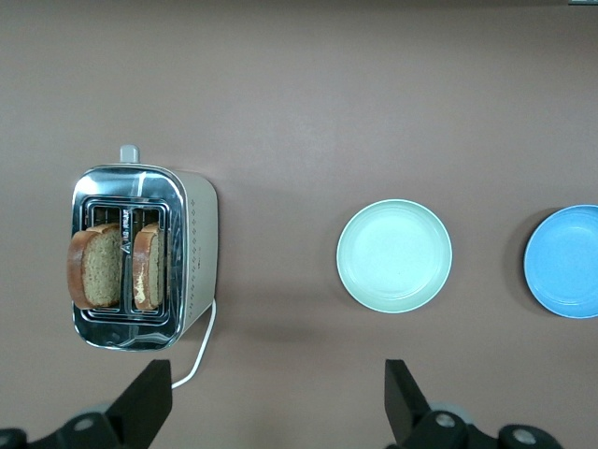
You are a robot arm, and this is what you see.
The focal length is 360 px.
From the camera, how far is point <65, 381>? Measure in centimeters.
68.2 cm
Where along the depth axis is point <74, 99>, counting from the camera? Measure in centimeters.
63.4 cm
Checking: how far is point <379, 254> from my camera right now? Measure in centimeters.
64.0 cm
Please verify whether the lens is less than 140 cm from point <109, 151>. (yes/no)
Yes
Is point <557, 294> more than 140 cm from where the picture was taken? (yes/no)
No
